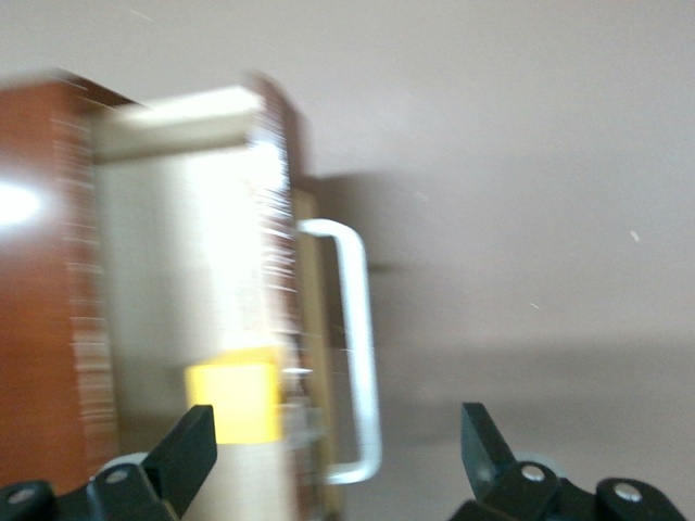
* **the block near 230,386 compared to pixel 635,73, nearer:** The block near 230,386
* **the block near 230,386 ↔ pixel 590,138 distance:** 13.9in
* **distance camera to pixel 179,449:** 4.9in
